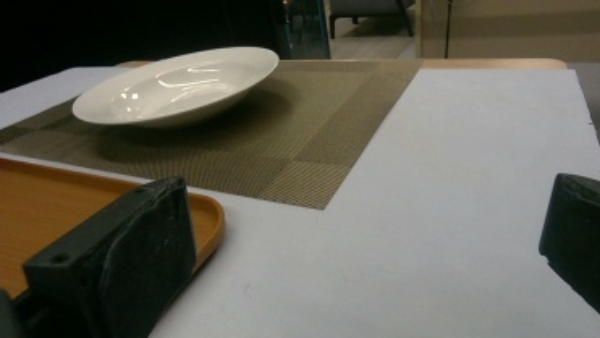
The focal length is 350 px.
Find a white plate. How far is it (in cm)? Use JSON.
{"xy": [167, 94], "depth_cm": 42.2}
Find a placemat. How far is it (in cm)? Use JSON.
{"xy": [275, 152], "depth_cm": 29.5}
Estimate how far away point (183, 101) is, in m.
0.410
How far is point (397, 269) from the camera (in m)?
0.178
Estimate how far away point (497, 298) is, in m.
0.157
